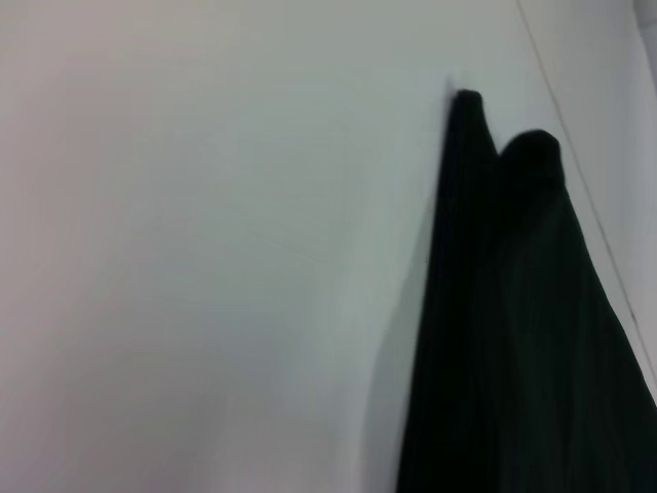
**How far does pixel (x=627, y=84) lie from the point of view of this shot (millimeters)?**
Its depth is about 816 mm.

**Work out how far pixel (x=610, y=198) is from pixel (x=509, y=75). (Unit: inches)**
Just about 11.1 in.

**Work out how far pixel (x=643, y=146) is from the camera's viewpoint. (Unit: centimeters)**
Close to 85.7 cm.

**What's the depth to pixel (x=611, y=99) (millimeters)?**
The depth is 702 mm.

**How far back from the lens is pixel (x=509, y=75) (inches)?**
15.6 in, roughly.

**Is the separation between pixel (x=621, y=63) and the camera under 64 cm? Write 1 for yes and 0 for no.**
0

